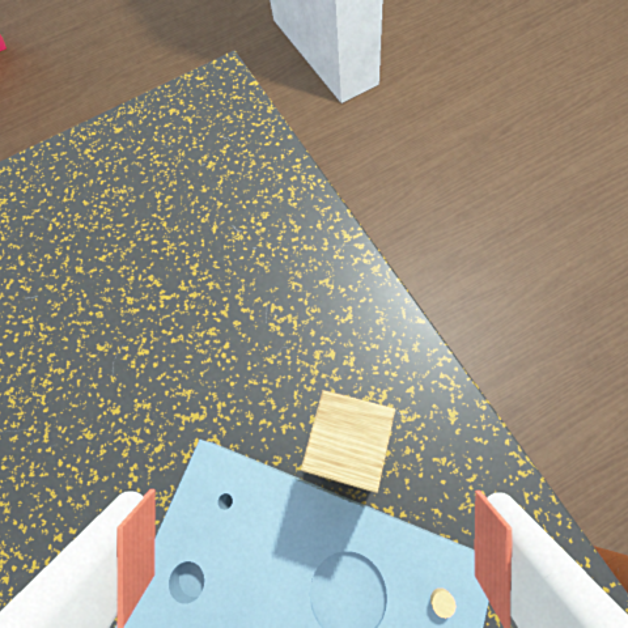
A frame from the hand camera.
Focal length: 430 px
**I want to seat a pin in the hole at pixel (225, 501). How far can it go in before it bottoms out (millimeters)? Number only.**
16

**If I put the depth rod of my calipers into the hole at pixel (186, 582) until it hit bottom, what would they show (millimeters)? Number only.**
14

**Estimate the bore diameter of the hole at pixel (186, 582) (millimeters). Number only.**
20

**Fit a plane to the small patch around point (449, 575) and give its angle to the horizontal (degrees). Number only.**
0

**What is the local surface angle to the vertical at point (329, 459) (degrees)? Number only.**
90

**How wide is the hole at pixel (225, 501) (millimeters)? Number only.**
9

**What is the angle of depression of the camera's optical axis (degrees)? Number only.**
68

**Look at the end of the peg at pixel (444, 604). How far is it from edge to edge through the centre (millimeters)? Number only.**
11

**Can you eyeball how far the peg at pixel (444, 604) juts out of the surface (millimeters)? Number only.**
8

